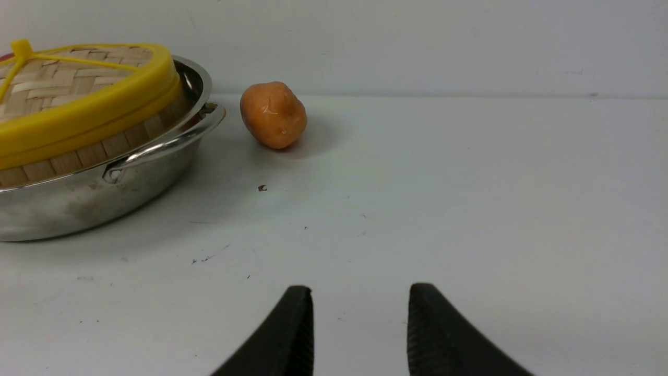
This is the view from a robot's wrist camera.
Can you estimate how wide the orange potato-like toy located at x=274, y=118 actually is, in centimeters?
7.0 centimeters
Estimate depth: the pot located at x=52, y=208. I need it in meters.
0.345 meters
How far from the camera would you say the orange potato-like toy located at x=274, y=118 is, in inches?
17.5 inches
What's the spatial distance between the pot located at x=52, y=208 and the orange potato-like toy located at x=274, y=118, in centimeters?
19.5 centimeters
